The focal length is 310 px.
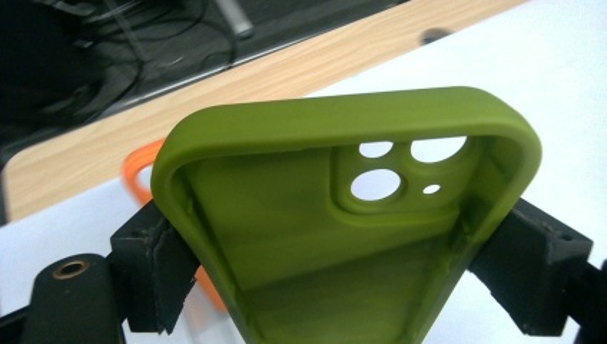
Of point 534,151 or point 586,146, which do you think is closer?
point 534,151

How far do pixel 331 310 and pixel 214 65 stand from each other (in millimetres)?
1309

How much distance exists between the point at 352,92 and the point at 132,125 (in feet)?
0.880

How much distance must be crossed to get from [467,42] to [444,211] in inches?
15.64

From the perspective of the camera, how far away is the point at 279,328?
0.430 ft

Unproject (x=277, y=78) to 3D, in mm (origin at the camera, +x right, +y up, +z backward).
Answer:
(-35, 123, -405)

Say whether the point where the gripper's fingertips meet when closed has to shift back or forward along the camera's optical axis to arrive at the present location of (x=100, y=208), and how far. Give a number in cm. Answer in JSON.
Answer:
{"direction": "forward", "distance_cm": 19.4}

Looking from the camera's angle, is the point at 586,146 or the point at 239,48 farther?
the point at 239,48

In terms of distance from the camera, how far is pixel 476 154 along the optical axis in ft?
0.240

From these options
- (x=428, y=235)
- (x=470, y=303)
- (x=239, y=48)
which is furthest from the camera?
(x=239, y=48)

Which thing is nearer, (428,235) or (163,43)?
(428,235)

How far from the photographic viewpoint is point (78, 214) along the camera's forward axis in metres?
0.305

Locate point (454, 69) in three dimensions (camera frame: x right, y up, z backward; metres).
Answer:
(0.184, 0.125, -0.377)

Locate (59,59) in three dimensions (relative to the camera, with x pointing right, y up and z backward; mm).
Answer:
(-846, 390, -1067)

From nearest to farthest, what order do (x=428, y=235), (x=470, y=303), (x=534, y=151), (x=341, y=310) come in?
(x=534, y=151) → (x=428, y=235) → (x=341, y=310) → (x=470, y=303)

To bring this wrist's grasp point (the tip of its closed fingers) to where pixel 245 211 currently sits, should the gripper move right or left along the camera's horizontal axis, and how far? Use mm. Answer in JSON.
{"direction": "left", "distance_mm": 24}

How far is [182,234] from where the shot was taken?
0.235 ft

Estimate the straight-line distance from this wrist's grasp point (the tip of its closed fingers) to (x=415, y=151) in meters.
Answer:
0.247

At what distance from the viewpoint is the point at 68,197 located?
0.335 meters

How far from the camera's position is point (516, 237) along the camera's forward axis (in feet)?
0.242

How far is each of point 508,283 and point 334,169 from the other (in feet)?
0.171

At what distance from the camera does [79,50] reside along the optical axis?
1.139 m

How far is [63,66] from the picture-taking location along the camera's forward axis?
3.576 feet

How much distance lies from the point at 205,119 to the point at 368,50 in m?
0.407

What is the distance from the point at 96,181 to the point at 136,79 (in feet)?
3.552

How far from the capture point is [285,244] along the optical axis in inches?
3.38

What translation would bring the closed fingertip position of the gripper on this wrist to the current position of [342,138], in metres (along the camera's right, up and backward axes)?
(-0.003, 0.014, 0.058)
